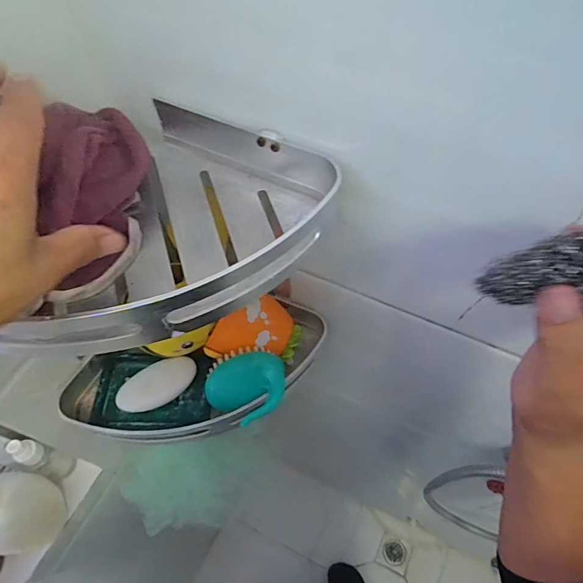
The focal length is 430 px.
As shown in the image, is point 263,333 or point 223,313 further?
point 263,333

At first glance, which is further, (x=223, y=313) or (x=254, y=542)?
(x=254, y=542)

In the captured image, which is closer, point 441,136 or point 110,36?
point 441,136

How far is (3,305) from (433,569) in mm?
1505

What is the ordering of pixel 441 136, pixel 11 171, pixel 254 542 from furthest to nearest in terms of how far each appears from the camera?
pixel 254 542 > pixel 441 136 > pixel 11 171

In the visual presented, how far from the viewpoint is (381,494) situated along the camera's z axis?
1.31 meters

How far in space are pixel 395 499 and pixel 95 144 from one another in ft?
4.26

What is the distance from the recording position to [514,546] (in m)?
0.33

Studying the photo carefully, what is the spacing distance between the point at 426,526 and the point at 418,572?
0.17 m

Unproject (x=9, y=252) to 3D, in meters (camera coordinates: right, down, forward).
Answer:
(-0.129, -0.017, 0.208)

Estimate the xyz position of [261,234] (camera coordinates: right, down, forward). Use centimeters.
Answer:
(-2.2, -4.2, 33.1)

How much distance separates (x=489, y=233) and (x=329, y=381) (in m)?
1.08

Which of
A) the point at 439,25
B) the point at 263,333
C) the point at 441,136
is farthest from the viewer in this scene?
the point at 263,333

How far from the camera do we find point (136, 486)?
2.102ft

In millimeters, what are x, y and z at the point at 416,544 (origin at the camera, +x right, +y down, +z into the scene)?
(398, 806, 1322)

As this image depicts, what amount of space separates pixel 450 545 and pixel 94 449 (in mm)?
1151

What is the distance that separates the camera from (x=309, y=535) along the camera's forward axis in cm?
133.4

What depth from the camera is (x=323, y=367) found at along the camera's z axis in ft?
4.39

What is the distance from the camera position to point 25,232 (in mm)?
217

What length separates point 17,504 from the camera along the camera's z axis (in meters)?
0.50

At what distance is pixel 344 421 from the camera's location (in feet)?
4.37

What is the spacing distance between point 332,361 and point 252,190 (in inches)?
40.07

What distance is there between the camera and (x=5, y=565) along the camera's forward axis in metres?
0.55
